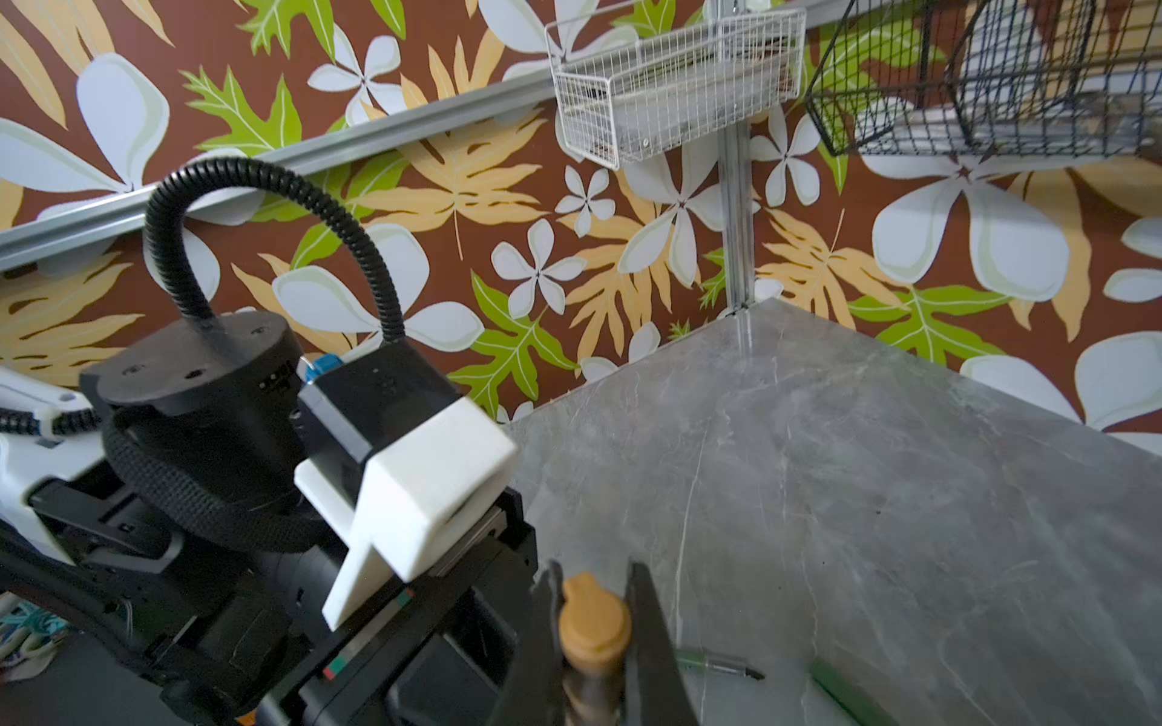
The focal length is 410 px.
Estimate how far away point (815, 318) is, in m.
0.660
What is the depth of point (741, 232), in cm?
72.5
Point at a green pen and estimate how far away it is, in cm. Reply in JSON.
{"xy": [696, 659], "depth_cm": 33.0}
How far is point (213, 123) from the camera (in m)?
0.428
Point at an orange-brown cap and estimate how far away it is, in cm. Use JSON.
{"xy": [595, 613], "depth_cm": 7.1}
